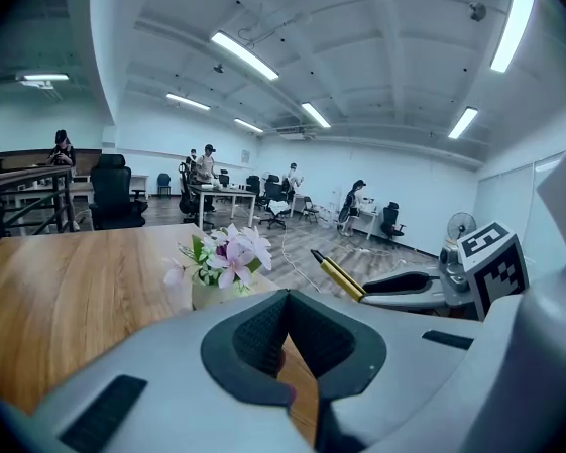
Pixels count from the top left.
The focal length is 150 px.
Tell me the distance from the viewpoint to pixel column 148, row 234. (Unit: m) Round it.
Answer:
0.5 m
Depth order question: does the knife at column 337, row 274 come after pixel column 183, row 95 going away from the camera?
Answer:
No
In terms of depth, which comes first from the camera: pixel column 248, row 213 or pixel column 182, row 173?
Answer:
Pixel column 182, row 173
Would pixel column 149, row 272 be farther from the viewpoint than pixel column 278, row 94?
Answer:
No
